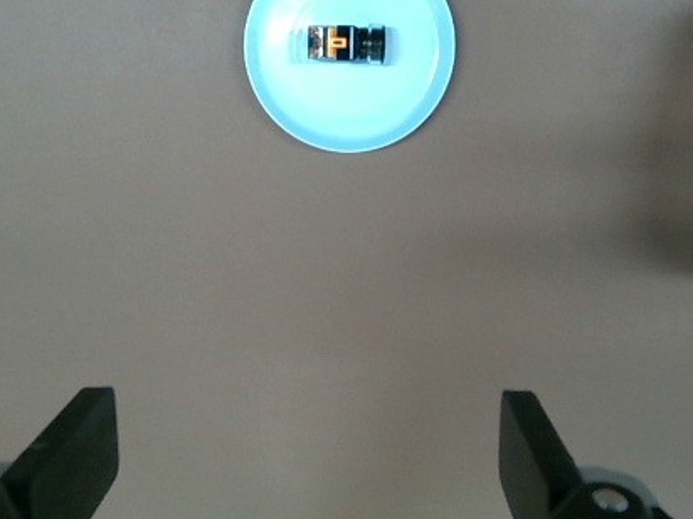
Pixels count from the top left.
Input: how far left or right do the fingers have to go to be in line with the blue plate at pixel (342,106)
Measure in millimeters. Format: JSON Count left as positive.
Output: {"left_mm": -2}
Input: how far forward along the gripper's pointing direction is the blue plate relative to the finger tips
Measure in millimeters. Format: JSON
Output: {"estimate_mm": 438}
